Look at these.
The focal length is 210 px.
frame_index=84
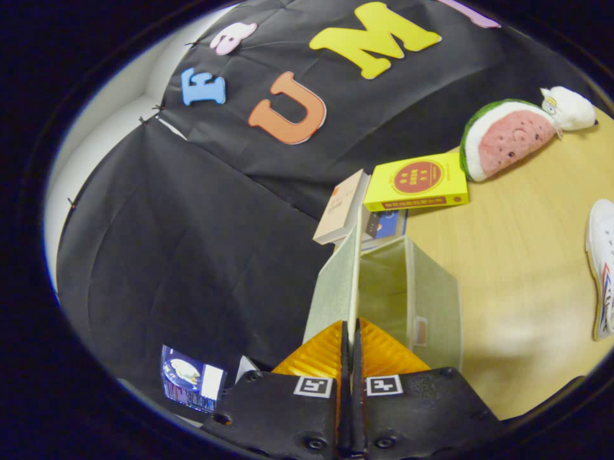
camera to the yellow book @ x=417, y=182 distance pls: Around 443 mm.
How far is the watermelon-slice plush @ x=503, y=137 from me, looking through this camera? Around 225 mm.
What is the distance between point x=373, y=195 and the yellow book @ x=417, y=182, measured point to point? Around 127 mm.
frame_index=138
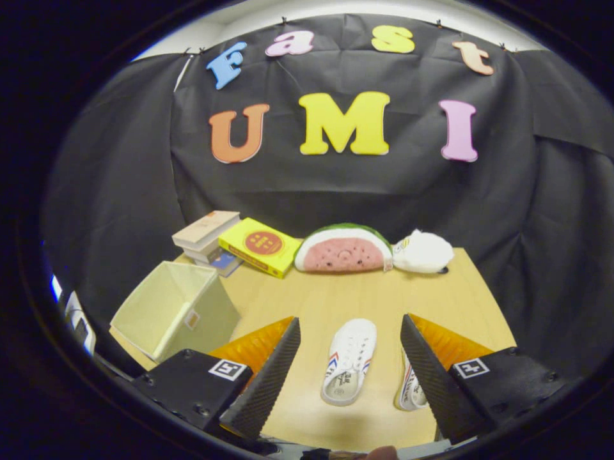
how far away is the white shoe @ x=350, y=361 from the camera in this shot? Around 277 mm.
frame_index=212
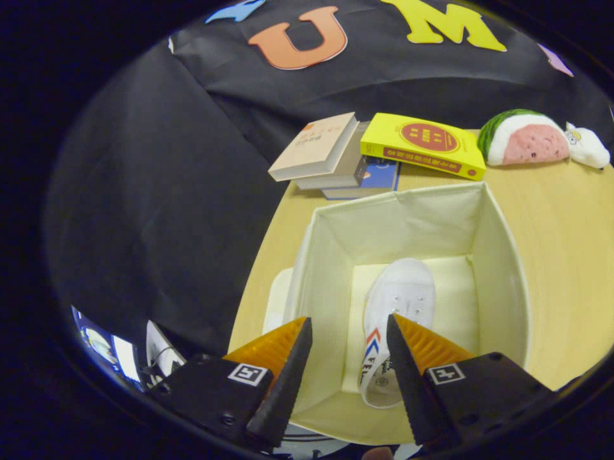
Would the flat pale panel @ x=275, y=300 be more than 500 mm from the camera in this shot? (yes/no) No.
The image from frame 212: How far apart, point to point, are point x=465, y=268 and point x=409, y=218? Around 135 mm.
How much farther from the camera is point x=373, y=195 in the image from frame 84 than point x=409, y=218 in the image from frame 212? 302 mm.
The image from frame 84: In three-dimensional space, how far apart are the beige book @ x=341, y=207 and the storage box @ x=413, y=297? Around 463 mm.
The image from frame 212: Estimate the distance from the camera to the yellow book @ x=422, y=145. Around 329 mm.
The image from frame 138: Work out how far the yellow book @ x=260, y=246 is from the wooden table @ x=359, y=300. Around 362 mm.
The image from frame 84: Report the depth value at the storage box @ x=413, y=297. Around 189 mm.
